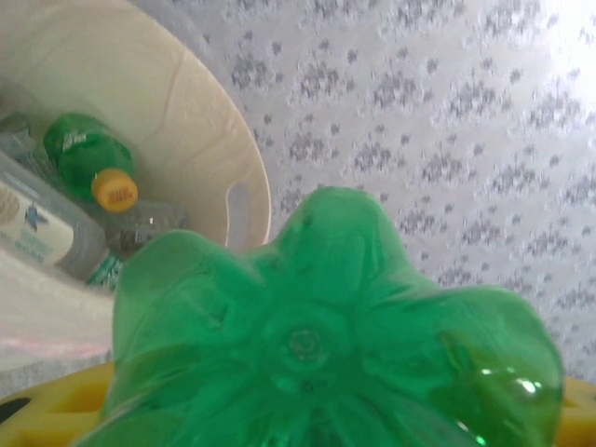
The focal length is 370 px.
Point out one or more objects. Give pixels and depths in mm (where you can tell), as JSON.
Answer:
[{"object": "bin", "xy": [250, 191], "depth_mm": 363}, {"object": "clear labelled bottle", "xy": [39, 235]}]

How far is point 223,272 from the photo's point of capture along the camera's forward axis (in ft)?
0.261

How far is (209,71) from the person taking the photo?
1.162ft

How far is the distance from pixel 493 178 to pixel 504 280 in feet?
0.575

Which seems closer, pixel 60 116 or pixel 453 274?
pixel 60 116

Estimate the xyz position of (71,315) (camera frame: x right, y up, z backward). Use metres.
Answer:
(-0.119, -0.047, -0.186)

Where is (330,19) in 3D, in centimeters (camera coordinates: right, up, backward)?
(3.0, 22.0, -38.9)

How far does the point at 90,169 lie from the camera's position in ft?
0.993

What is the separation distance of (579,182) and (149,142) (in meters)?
0.505

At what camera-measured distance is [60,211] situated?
0.233 metres

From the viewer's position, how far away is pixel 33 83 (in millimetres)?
329

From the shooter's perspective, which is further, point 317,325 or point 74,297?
point 74,297

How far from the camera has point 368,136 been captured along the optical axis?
0.454 m

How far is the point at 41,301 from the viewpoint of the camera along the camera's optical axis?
0.175 metres

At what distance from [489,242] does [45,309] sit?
0.507m

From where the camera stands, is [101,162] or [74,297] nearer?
[74,297]

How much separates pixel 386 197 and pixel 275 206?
16.1 centimetres

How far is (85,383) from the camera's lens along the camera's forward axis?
70 mm
